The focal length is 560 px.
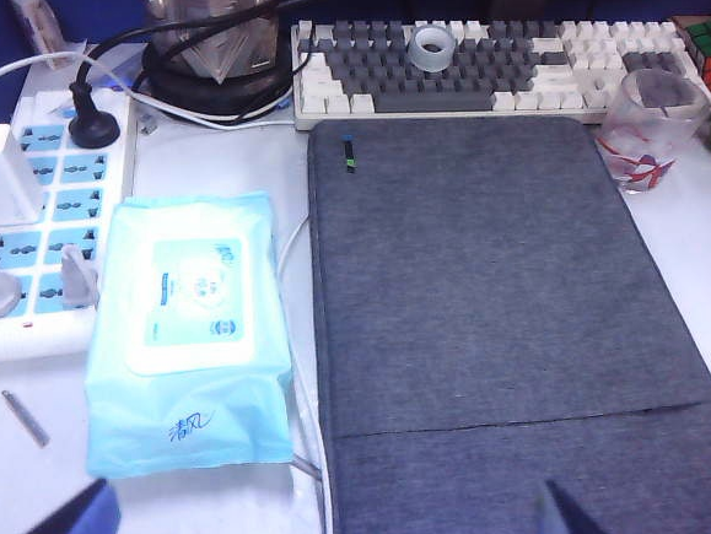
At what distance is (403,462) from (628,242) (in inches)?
10.77

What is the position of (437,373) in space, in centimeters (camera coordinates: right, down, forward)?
(5.6, 7.3, 37.9)

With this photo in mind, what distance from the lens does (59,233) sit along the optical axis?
0.422 meters

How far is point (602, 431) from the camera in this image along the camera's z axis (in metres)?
0.361

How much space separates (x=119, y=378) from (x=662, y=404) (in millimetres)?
348

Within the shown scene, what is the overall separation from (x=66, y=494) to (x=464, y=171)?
386 mm

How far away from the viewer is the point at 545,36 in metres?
0.604

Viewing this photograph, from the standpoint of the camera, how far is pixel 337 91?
0.549 m

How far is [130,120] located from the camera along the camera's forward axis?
51.6 centimetres

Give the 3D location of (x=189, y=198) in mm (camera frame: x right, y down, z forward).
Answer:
(-129, -54, 440)

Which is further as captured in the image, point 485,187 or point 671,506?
point 485,187

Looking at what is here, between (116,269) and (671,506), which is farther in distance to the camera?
(116,269)

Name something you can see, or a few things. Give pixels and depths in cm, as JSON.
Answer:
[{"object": "keyboard", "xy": [466, 60], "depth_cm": 57.5}]

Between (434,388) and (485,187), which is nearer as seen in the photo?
(434,388)

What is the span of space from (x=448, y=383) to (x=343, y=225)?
0.159 m

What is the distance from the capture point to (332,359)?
38.2 centimetres

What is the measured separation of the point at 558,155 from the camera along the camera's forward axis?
1.698 ft

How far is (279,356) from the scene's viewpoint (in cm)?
35.1
